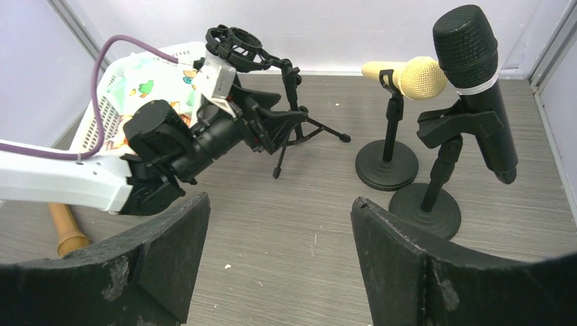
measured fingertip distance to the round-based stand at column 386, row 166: 17in
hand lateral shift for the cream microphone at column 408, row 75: Right: 6in
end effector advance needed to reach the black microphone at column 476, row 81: 6in
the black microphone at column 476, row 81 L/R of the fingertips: Right
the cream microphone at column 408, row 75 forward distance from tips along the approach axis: 8in
